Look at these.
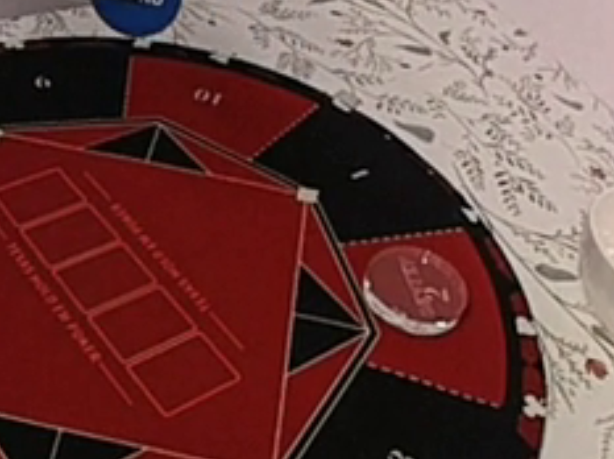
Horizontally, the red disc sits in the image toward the right.
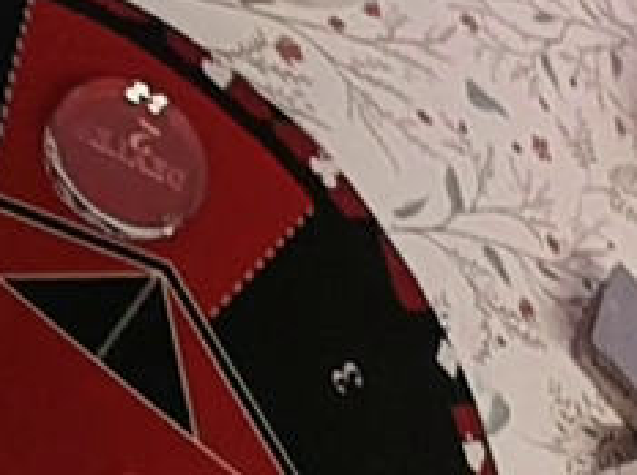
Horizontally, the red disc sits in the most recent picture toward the left.
